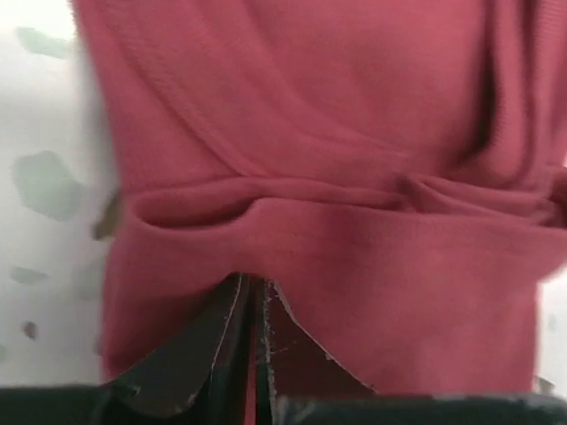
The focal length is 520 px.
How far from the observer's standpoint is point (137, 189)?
0.437ft

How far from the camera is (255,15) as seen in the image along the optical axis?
0.14 meters

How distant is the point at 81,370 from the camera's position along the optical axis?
144 millimetres

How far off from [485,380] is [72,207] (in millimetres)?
173

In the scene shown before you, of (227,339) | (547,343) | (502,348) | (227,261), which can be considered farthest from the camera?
(547,343)

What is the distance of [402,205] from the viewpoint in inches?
6.65

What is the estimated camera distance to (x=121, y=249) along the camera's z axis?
0.13m

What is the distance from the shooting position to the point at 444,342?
191mm

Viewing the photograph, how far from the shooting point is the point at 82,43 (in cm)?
12.4

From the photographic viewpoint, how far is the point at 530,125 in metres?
0.18

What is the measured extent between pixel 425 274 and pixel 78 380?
107 mm

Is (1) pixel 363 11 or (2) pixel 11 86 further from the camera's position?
(1) pixel 363 11

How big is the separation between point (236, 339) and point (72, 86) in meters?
0.07

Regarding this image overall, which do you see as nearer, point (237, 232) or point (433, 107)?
point (237, 232)

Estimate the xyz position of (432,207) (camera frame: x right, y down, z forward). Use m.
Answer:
(0.048, -0.002, 0.165)

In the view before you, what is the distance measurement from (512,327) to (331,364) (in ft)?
0.50

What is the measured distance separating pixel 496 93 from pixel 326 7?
7.2 centimetres

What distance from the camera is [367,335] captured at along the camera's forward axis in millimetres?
166

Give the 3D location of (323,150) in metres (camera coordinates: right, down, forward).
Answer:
(0.012, -0.019, 0.155)

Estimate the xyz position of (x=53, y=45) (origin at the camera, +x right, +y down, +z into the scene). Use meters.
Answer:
(-0.055, -0.040, 0.121)

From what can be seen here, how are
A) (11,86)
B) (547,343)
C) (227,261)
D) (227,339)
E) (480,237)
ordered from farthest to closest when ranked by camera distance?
(547,343) → (480,237) → (227,261) → (11,86) → (227,339)

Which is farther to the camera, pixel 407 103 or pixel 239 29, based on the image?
pixel 407 103
